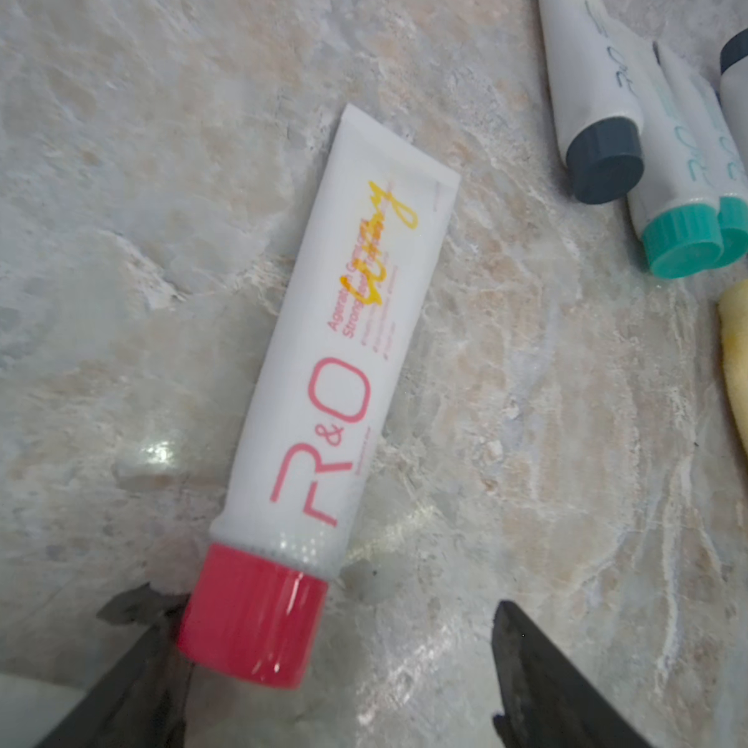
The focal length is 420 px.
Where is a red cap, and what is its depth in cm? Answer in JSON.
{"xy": [252, 614], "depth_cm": 8.2}
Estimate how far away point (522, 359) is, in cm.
15.9
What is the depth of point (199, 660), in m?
0.080
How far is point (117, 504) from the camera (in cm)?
9.7
